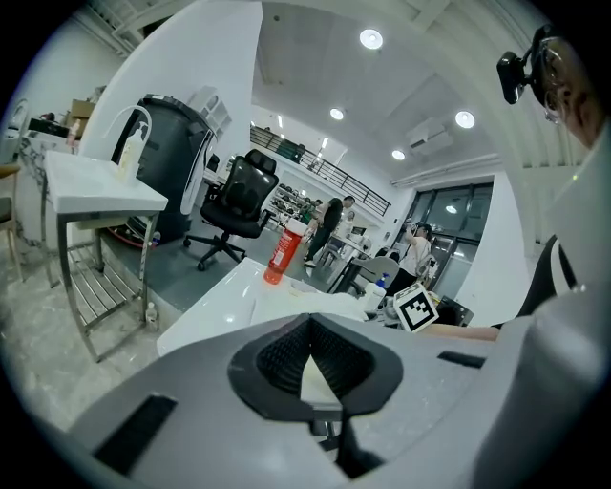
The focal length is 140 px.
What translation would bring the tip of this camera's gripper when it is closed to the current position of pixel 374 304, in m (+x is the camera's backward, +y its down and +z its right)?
(-0.378, 0.181, 0.247)

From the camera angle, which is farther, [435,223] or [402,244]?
[402,244]

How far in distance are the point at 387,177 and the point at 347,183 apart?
6.898 ft

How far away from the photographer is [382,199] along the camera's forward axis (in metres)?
6.141

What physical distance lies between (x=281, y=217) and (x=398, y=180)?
5609 mm

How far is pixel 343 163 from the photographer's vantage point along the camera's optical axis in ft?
19.627

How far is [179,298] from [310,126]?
6988 mm

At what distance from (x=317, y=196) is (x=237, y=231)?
563.5 cm

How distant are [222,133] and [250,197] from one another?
7.348ft

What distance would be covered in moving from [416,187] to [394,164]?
4.590 feet

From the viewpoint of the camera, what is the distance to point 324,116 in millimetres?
4764

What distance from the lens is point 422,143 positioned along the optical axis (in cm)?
326.8

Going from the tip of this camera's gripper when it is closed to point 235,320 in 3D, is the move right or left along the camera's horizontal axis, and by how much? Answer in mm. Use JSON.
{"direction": "left", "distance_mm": 145}

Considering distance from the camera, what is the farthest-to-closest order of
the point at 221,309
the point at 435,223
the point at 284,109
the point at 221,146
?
the point at 284,109, the point at 435,223, the point at 221,146, the point at 221,309

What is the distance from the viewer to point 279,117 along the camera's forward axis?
504.2 cm

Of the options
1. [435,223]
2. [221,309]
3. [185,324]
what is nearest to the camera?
[185,324]

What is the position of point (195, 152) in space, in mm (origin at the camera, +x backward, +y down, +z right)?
(-852, -701, -870)

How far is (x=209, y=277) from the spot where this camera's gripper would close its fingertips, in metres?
1.137

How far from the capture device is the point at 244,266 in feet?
1.451

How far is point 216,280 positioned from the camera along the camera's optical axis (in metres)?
0.968

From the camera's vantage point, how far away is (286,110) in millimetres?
4697

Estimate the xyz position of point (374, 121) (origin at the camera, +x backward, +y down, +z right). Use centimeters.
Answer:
(-416.4, -449.1, 253.7)

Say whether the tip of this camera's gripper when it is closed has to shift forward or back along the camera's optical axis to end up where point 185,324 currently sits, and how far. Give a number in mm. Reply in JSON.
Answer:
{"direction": "forward", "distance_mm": 56}

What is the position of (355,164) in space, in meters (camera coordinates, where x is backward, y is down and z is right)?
(-5.979, -3.544, 2.244)

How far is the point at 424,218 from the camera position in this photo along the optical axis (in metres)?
4.495

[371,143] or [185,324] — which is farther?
[371,143]

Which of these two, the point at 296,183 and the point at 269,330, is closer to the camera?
the point at 269,330
